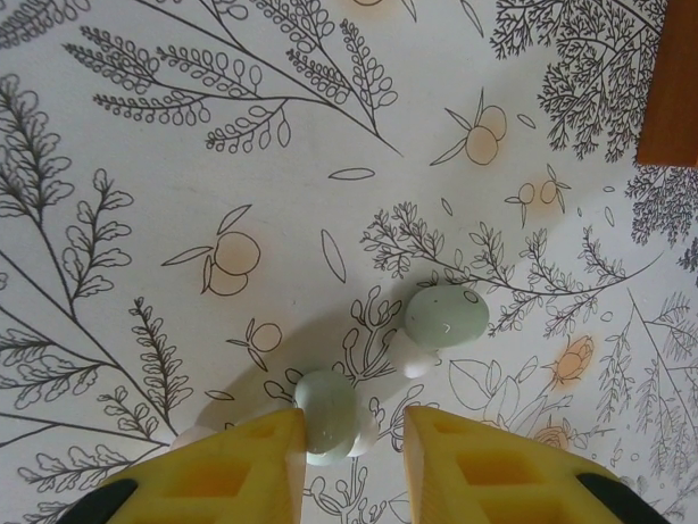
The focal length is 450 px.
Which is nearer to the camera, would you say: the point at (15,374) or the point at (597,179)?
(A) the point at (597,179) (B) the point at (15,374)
B
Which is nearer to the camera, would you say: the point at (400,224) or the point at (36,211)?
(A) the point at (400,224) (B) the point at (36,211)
B
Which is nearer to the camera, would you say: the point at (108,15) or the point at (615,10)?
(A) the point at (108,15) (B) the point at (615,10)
A
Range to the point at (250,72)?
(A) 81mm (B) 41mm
A
